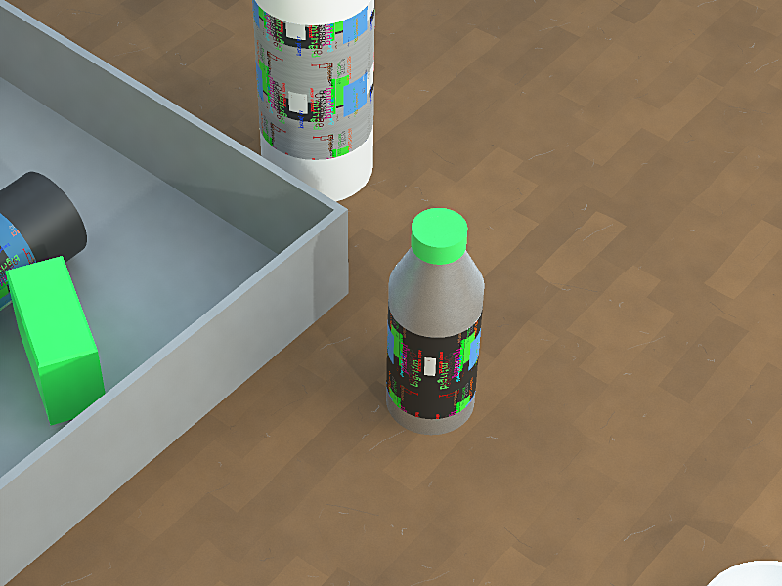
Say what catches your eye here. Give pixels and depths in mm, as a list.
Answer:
- block (56, 338): 937 mm

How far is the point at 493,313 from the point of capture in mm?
1034

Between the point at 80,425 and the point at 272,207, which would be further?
the point at 272,207

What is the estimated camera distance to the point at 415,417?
958 mm

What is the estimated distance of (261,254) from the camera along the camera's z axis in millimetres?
1061

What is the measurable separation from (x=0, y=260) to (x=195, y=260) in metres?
0.129

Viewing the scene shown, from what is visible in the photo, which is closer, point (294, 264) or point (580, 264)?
point (294, 264)

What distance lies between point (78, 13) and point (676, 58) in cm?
44.7

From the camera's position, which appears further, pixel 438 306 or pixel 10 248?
pixel 10 248

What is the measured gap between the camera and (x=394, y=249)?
3.513 ft

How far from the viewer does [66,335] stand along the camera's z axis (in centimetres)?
93.9

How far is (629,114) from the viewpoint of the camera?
1165mm

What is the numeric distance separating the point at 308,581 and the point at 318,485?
0.064 metres

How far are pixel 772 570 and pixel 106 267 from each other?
455 millimetres

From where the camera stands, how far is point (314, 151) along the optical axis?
1063mm

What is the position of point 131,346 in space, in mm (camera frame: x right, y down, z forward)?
(-159, 33, 1007)

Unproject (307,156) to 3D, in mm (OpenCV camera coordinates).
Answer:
(-54, -89, 1067)

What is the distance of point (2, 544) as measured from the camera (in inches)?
34.32
